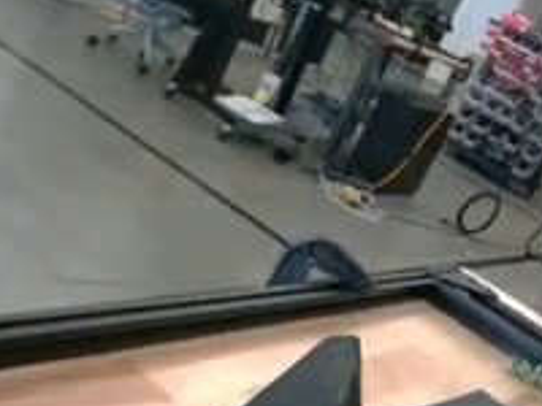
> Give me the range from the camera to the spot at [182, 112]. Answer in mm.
Maybe 3654 mm.
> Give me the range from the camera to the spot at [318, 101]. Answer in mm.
Maybe 3777 mm.
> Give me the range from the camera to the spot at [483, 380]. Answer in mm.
Maybe 630 mm.
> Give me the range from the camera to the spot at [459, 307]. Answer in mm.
Maybe 739 mm.
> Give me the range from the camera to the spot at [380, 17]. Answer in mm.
Maybe 3737 mm.
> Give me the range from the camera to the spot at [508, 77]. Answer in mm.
Maybe 4154 mm.
